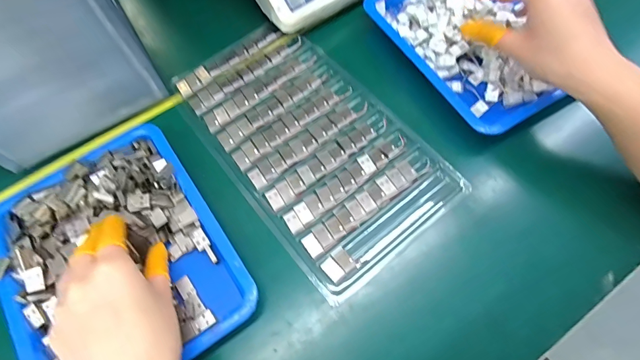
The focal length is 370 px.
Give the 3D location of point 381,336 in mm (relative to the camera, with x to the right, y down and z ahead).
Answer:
(49, 125, 297)

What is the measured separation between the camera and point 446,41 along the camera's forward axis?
15.36 inches

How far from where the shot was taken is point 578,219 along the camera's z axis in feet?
1.098

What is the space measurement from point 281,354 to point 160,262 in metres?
0.123

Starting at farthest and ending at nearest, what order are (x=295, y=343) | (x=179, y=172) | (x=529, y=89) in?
1. (x=529, y=89)
2. (x=179, y=172)
3. (x=295, y=343)

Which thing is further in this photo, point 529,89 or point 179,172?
point 529,89

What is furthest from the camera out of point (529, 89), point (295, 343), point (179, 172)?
point (529, 89)

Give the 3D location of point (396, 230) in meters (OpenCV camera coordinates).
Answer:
(0.067, 0.045, 0.329)

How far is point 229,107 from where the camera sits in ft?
1.282

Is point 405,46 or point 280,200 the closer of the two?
point 280,200

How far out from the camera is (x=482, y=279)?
31.0cm

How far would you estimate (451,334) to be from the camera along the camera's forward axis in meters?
0.296

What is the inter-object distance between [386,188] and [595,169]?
210 mm

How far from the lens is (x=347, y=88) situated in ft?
1.287

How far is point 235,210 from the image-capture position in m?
0.355

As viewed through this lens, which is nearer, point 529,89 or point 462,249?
point 462,249

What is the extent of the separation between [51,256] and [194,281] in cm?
12.4

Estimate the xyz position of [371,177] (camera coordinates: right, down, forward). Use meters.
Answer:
(0.047, -0.003, 0.345)

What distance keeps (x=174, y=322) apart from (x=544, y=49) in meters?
0.351

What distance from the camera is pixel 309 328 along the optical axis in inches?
11.91

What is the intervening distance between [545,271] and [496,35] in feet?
0.690

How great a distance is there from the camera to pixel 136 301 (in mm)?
245

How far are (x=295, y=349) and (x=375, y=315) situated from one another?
69 mm
